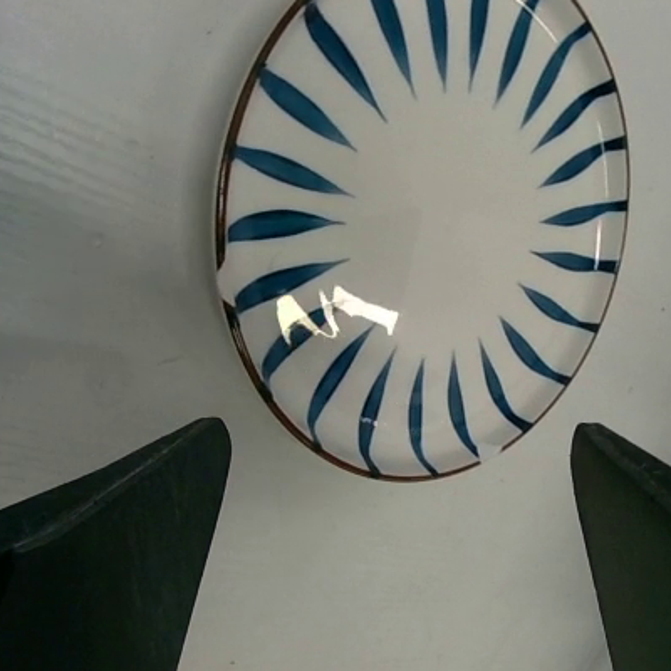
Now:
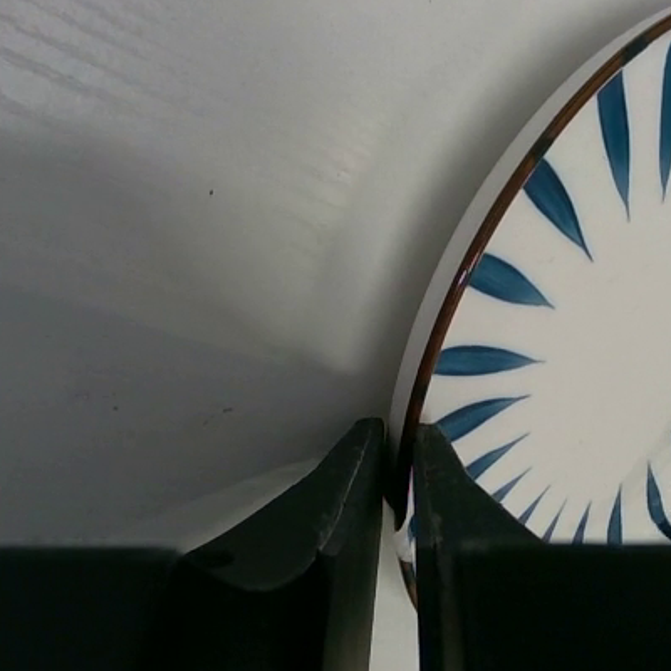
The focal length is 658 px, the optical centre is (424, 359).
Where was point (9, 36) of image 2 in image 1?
out of view
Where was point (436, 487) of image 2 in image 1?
on the gripper
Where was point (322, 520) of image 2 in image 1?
on the gripper
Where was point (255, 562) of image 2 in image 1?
on the gripper
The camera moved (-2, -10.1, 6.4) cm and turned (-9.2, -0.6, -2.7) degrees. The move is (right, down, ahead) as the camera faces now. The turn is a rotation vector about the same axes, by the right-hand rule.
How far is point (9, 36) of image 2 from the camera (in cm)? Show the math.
Same point in image 1: out of view, so can't triangulate
Depth by eye ≈ 8.0 cm
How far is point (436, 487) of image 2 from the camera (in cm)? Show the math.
Same point in image 1: it moves with the camera, so can't triangulate
Depth by eye ≈ 10.1 cm
